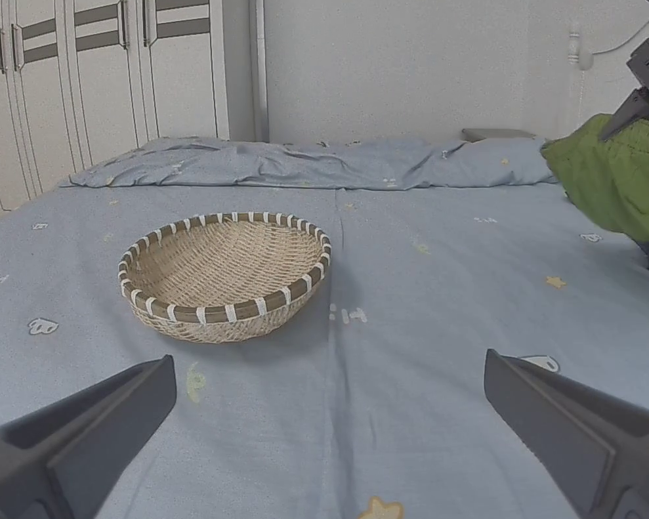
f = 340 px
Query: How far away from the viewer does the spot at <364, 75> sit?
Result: About 1665 millimeters
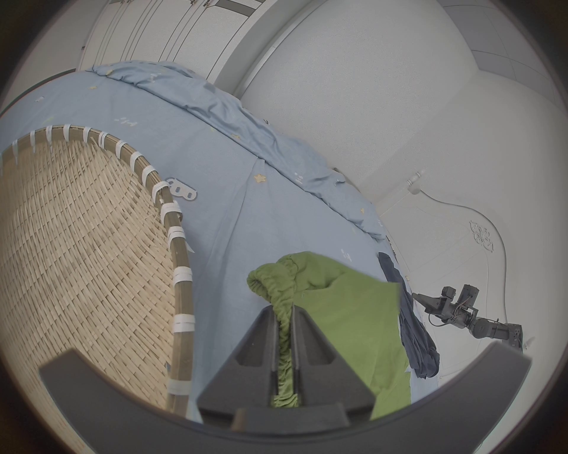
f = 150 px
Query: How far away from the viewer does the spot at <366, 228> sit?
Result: About 680 millimeters
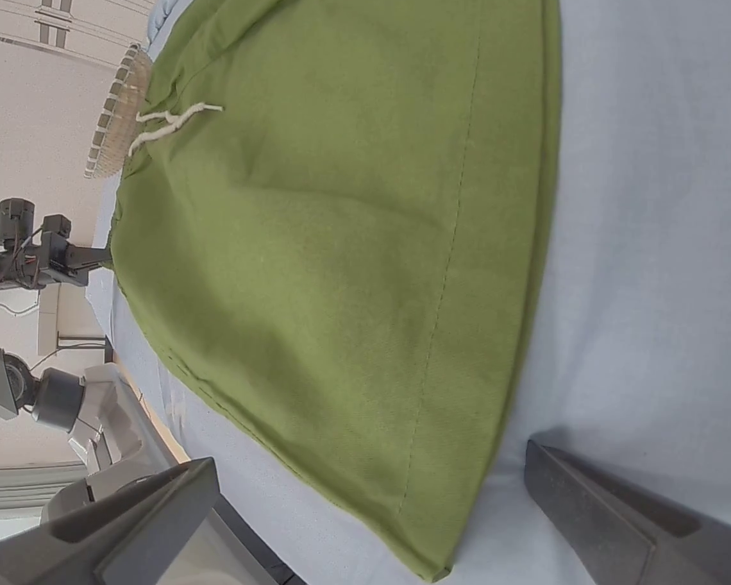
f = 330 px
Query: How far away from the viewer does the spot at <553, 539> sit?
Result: About 67 millimeters
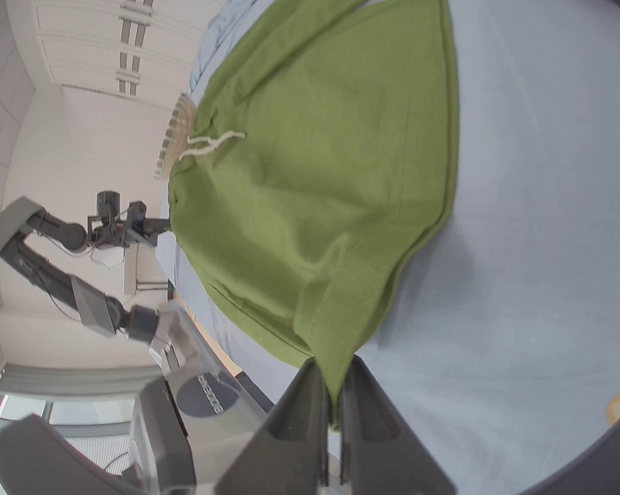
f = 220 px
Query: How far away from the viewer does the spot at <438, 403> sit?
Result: About 76 millimeters
